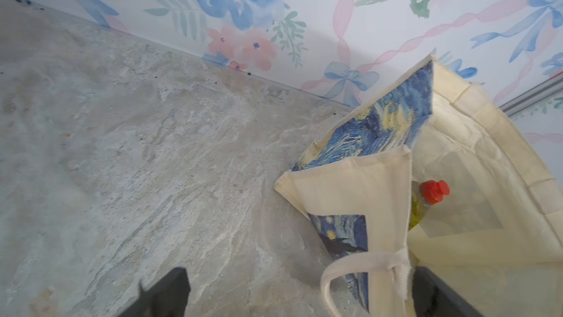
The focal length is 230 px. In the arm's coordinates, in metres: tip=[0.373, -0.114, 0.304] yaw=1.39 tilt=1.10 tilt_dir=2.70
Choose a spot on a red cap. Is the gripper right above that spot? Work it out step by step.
Red cap: at (433, 189)
Where the gripper would land: (201, 296)
Gap right in the image ≈ 0.255 m
Gap up in the image ≈ 0.116 m
Image right, in the arm's axes = (cos(yaw), sin(yaw)) = (cos(1.39), sin(1.39)) = (0.180, 0.984)
Image up, in the arm's axes = (-sin(yaw), cos(yaw)) = (-0.984, 0.180)
Move = gap right · image right + gap up · image up = 0.255 · (0.180, 0.984) + 0.116 · (-0.984, 0.180) = (-0.068, 0.272) m
New position = tip + move = (0.373, -0.114) + (-0.068, 0.272) = (0.305, 0.158) m
Distance to move = √((-0.068)² + 0.272²) = 0.280 m
Lined up (within 0.02 m)? 0.280 ≥ 0.02, so no
